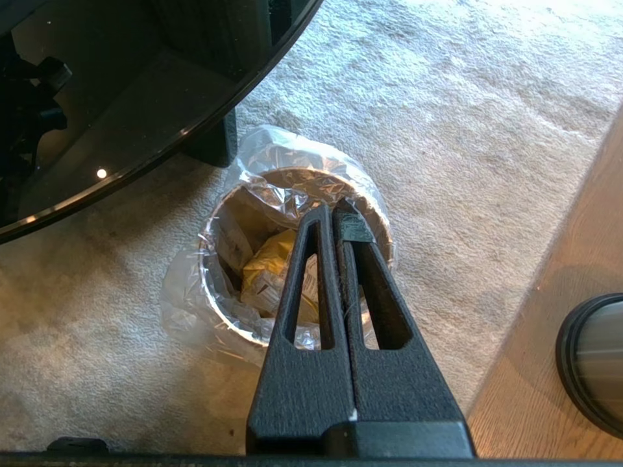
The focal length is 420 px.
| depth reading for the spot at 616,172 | 763 mm |
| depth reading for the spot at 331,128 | 793 mm |
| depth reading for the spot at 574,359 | 652 mm |
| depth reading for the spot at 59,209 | 304 mm |
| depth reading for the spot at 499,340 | 671 mm |
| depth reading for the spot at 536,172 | 760 mm |
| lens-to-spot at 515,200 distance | 744 mm |
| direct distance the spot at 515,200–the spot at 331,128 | 359 mm |
